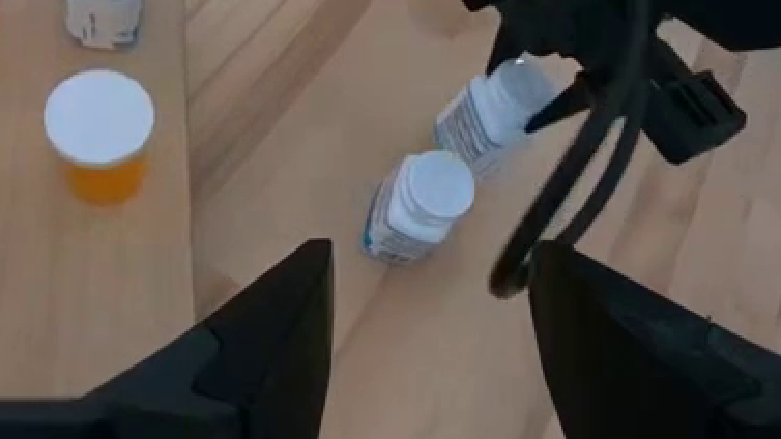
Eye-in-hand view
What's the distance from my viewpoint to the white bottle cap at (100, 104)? 0.292 metres
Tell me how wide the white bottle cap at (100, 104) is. 0.045 metres
